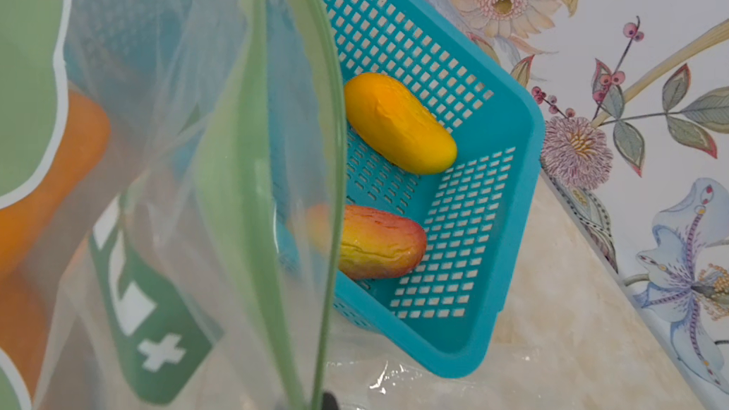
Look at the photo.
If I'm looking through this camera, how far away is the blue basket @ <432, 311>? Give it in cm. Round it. About 34 cm.
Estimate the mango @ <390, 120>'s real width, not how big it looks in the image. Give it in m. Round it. About 0.06 m across.
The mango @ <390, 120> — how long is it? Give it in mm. That's around 112 mm.
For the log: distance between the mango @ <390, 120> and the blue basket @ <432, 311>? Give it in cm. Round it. Best guess: 16 cm.
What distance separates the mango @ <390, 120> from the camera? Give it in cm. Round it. 43 cm or so.
